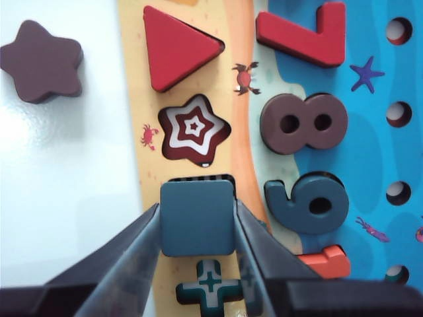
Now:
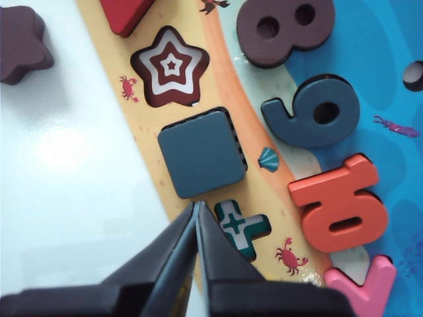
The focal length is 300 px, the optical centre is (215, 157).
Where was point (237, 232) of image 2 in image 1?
[211, 290]
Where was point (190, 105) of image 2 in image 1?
[201, 166]
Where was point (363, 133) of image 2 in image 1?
[344, 228]
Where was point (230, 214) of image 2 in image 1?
[209, 273]
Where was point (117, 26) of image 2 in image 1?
[158, 84]
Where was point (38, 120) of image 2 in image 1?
[48, 142]
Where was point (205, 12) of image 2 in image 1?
[238, 93]
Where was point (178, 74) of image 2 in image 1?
[197, 135]
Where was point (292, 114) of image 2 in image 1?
[290, 197]
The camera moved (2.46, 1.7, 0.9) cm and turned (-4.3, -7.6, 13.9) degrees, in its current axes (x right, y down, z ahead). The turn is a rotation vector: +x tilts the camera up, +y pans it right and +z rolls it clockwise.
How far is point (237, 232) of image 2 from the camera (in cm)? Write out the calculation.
In image 1: (211, 290)
Lens distortion: small
With the camera's turn undone = (211, 290) rotated by (4.3, 7.6, -13.9) degrees = (279, 258)
Parallax in x = 279 - 237 = 42 px
Pixels from centre = 279 - 215 = 64 px
Depth = (focal length * move right - pixels from centre * move ahead) / parallax = (300 * 2.46 - 64 * 0.9) / 42 = (738 - 57.6) / 42 = 680.4 / 42 = 16.2 cm
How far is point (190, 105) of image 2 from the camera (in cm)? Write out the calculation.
In image 1: (201, 166)
Lens distortion: small
With the camera's turn undone = (201, 166) rotated by (4.3, 7.6, -13.9) degrees = (240, 142)
Parallax in x = 240 - 190 = 50 px
Pixels from centre = 240 - 215 = 25 px
Depth = (focal length * move right - pixels from centre * move ahead) / parallax = (300 * 2.46 - 25 * 0.9) / 50 = (738 - 22.5) / 50 = 715.5 / 50 = 14.3 cm
